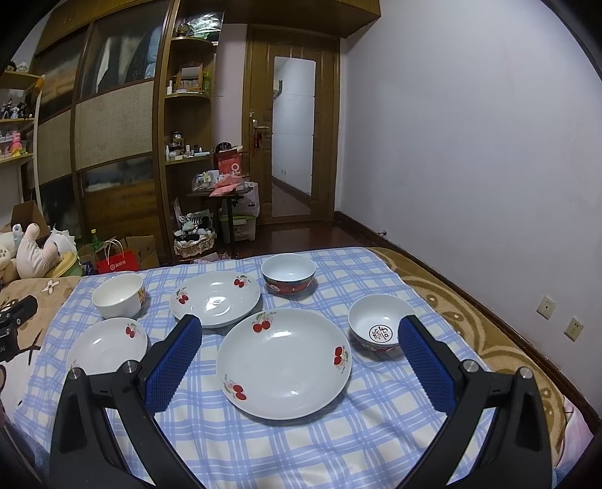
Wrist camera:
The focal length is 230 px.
farther one between pixel (362, 128) and pixel (194, 393): Pixel (362, 128).
farther from viewpoint pixel (222, 72) vs pixel (124, 113): Pixel (222, 72).
pixel (427, 223) / pixel (194, 393) distance: 146.9 centimeters.
estimated depth of pixel (186, 391): 25.1 centimeters.
nearest to cam (pixel (427, 223)|pixel (444, 154)): Pixel (444, 154).
